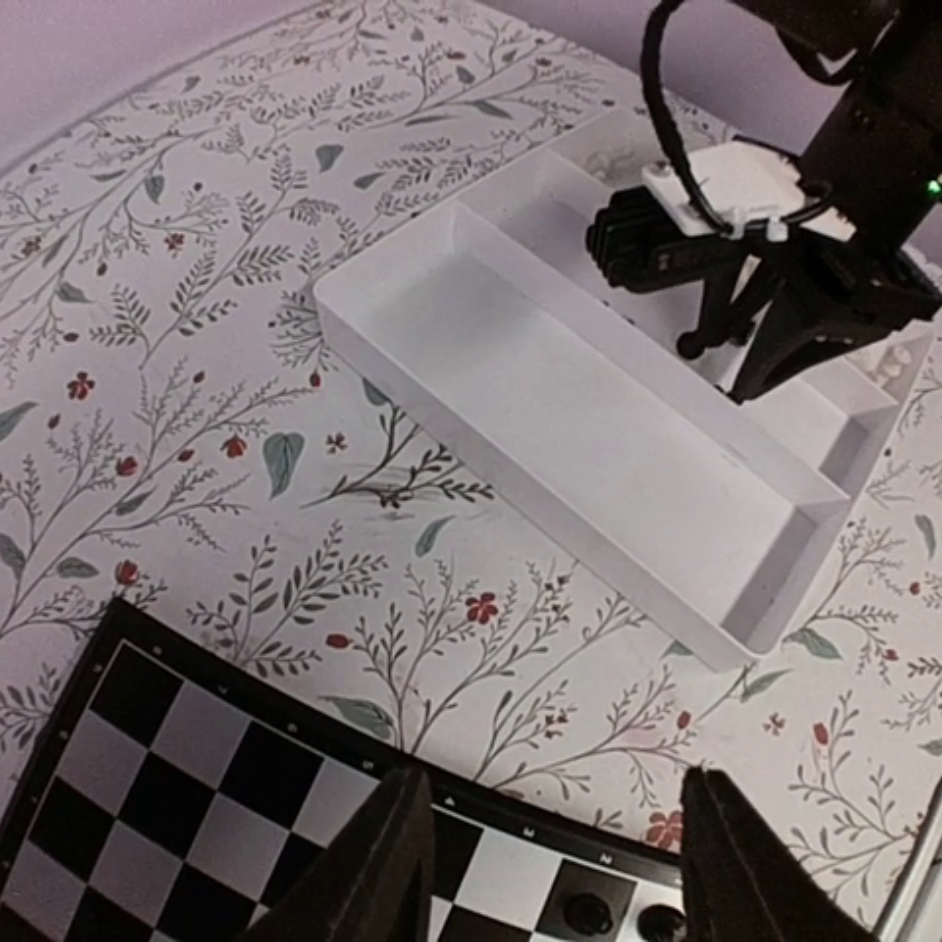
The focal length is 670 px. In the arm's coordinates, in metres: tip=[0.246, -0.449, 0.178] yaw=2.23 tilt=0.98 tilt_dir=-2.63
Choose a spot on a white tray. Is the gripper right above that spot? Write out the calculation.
White tray: at (703, 501)
Where the gripper would land: (470, 803)
Offset right in the image ≈ 0.108 m
Offset up in the image ≈ 0.141 m
Image right, in the arm's axes = (cos(yaw), sin(yaw)) = (cos(2.23), sin(2.23)) = (-0.612, 0.790)
Image up, in the arm's axes = (-sin(yaw), cos(yaw)) = (-0.790, -0.612)
Move = offset right * image right + offset up * image up = 0.108 * (-0.612, 0.790) + 0.141 * (-0.790, -0.612) = (-0.177, -0.001) m
New position = tip + move = (0.246, -0.449) + (-0.177, -0.001) = (0.069, -0.450) m
Distance to move = sqrt((-0.177)^2 + (-0.001)^2) = 0.177 m
Lined up (within 0.02 m)? 0.177 >= 0.02, so no
